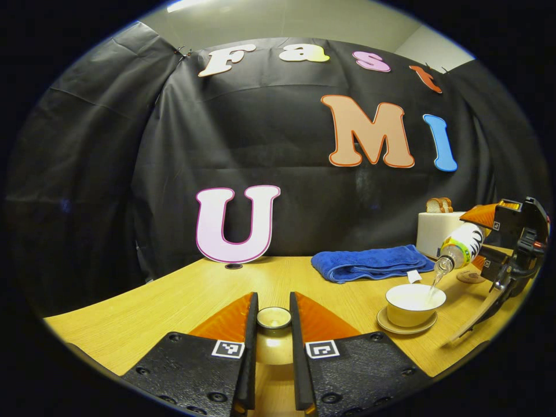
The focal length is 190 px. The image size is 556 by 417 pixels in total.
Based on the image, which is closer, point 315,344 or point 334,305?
point 315,344

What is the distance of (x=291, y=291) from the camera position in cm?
36.1

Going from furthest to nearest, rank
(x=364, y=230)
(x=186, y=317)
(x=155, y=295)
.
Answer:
(x=364, y=230), (x=155, y=295), (x=186, y=317)

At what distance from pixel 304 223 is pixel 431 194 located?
1.914 ft

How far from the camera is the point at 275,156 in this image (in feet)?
2.283

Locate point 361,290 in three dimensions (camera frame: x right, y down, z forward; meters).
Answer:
(0.176, 0.196, 0.329)

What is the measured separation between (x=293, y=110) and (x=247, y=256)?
0.682 m

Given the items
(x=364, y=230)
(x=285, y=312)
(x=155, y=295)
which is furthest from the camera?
(x=364, y=230)

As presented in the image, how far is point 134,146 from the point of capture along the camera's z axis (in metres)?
0.659

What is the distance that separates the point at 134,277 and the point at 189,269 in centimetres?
44.8

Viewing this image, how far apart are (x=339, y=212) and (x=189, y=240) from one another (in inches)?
24.65

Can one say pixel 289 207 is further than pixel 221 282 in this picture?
Yes

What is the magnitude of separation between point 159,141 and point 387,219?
1091 mm

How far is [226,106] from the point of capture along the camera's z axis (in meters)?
0.738

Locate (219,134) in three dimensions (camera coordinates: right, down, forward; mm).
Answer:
(-266, -387, 757)

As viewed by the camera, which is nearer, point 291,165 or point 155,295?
point 155,295

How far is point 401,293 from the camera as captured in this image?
19.4 cm

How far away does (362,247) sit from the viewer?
2.102ft

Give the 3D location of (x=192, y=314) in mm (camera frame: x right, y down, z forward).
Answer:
(-138, 193, 230)

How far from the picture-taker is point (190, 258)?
2.360 feet

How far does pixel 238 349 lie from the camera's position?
61 mm

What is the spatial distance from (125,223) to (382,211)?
42.97 inches

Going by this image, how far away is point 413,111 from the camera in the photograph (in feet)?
1.990
